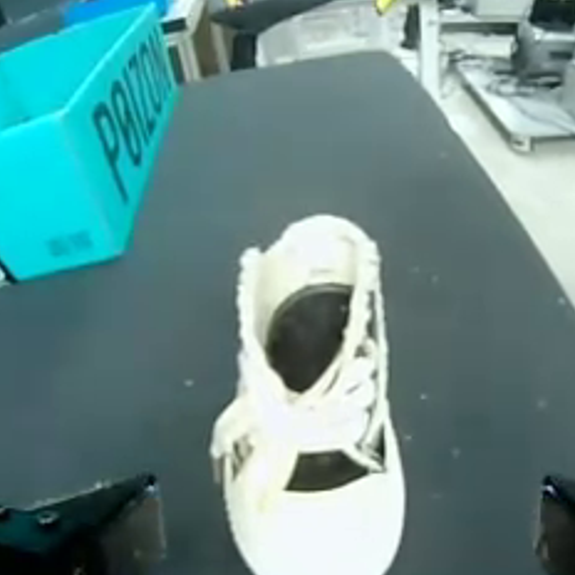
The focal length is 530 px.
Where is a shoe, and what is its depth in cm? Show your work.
Position in the image: (313, 415)
Edge pixels: (213, 421), (388, 402)
Apparent size = √((388 - 213)² + (421 - 402)²) = 176 px
Physical size ≈ 8.9 cm
Depth = focal length · physical size / apparent size = 530 · 8.9 / 176 = 26.8 cm
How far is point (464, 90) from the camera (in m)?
2.316
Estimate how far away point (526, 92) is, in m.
2.074
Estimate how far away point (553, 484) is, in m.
0.094
